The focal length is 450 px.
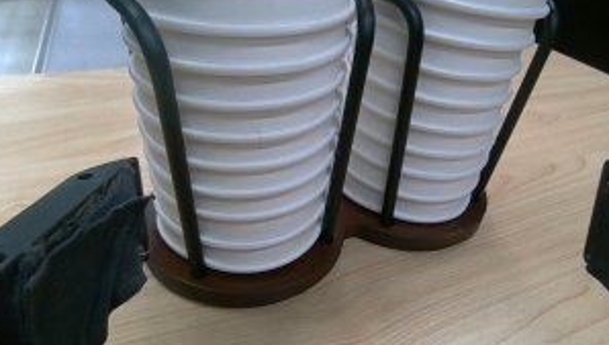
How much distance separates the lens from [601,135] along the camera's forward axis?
1.245ft

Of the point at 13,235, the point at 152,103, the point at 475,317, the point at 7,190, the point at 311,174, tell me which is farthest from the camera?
the point at 7,190

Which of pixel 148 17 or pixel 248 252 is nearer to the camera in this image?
pixel 148 17

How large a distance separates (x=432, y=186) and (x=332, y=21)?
0.376 ft

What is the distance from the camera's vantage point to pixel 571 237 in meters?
0.261

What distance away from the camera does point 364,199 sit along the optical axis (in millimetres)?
245

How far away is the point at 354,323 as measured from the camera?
0.658 ft

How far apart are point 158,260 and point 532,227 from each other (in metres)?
0.216

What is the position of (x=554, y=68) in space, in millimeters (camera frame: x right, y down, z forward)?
(302, -126, 520)

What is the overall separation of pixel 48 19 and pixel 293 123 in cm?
275.6

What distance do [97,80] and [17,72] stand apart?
179.7 centimetres

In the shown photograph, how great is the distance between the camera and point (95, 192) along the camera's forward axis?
3.07 inches

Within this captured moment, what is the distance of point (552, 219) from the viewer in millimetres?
275

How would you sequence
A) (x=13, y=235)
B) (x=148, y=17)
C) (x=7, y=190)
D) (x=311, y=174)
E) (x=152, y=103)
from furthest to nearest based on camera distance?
(x=7, y=190), (x=311, y=174), (x=152, y=103), (x=148, y=17), (x=13, y=235)

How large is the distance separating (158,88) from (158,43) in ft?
0.046

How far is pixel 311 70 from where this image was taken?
0.156 metres

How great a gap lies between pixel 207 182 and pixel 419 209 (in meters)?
0.120

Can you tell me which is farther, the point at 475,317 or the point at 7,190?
the point at 7,190

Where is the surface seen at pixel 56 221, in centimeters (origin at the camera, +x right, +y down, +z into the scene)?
(-3.8, 0.7, 6.9)

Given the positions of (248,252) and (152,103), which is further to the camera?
(248,252)

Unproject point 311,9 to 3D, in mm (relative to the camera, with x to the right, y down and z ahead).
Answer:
(2, -53, 142)

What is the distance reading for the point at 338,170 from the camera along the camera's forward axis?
0.202 metres

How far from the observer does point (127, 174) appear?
88mm
